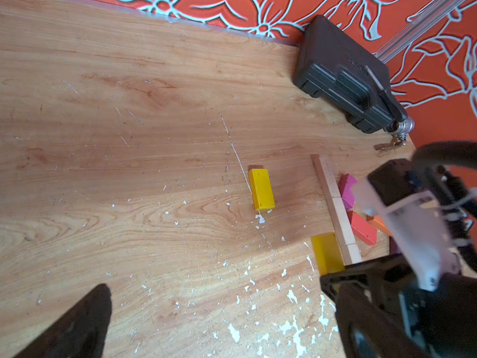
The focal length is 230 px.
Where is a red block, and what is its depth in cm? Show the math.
Position in the image: (365, 231)
Endpoints: (348, 219), (377, 240)
Size in pixels = sqrt((377 - 348)^2 + (240 - 219)^2) = 36 px
Actual size: about 6.6 cm
Distance from the camera = focal length * actual size / size in pixels = 230 * 6.6 / 36 = 42.2 cm
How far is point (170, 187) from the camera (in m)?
0.306
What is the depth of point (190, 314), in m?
0.262
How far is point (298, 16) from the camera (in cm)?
52.7
